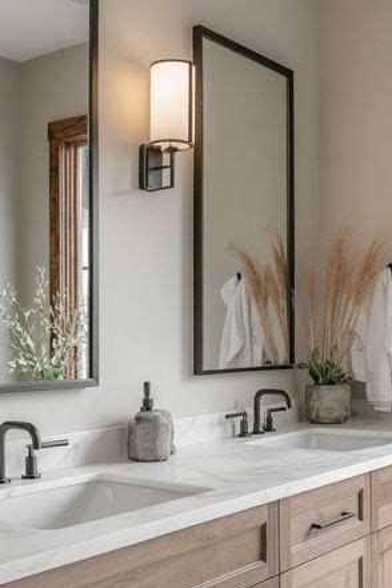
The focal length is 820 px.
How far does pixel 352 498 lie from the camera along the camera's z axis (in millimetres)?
2230

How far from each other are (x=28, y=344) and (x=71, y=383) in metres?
0.18

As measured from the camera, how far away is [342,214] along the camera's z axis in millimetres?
3348

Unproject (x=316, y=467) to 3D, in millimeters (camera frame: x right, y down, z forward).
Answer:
(315, 453, 2130)

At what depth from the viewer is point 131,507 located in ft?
6.54

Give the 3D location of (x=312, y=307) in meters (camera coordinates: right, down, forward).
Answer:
(0.45, 0.05, 3.19)

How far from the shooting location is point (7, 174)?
203 centimetres

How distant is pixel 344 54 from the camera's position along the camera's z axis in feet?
11.0

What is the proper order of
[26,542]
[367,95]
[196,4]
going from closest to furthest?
[26,542] → [196,4] → [367,95]

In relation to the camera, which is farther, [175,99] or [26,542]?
[175,99]

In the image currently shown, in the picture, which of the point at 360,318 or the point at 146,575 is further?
the point at 360,318

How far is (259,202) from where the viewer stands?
3.01m

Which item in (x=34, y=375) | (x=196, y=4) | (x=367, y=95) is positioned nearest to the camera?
(x=34, y=375)

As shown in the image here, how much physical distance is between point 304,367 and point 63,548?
193 cm

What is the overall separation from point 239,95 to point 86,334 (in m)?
1.15

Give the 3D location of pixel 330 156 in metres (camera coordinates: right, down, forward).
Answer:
(0.55, -0.56, 3.39)

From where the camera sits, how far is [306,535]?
79.7 inches

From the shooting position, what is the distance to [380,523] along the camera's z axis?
2.35 metres

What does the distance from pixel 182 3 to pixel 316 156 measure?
3.26 feet

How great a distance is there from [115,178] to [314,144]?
4.23 feet

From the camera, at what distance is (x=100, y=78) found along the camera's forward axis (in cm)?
233

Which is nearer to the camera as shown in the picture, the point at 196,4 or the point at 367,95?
the point at 196,4

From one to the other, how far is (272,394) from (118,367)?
0.74 m
